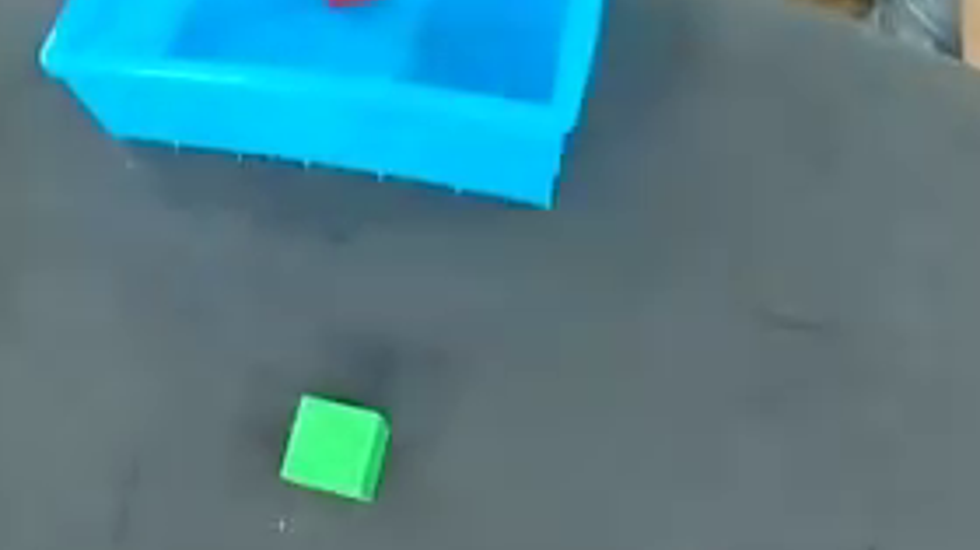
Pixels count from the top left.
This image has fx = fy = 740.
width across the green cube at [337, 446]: 3.3 cm
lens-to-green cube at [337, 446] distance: 25.0 cm
